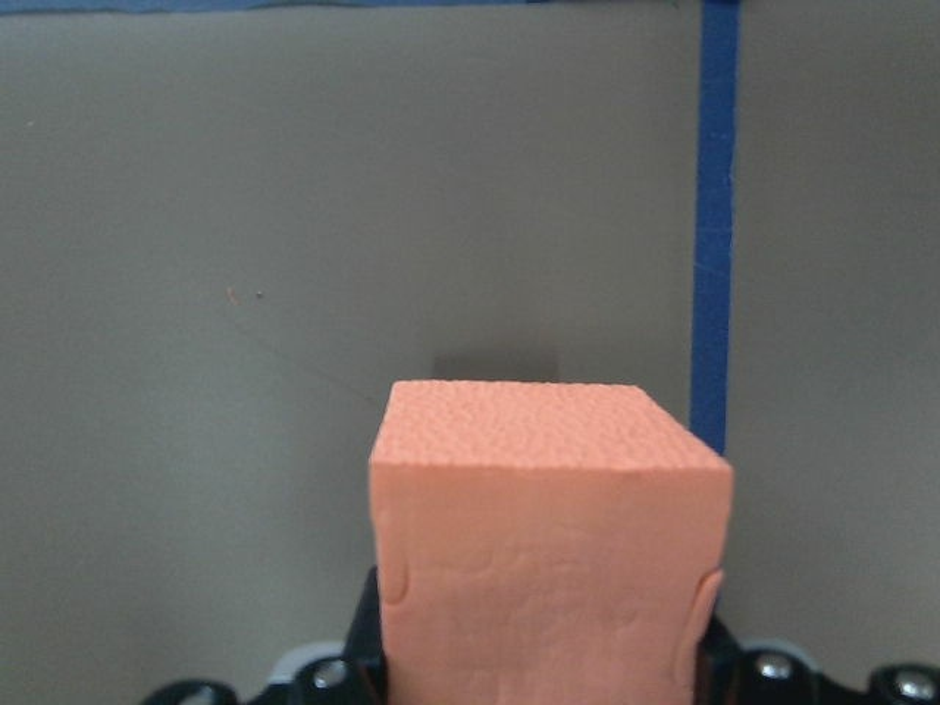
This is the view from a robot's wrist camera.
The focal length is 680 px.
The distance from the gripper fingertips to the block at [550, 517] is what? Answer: About 0.055 m.
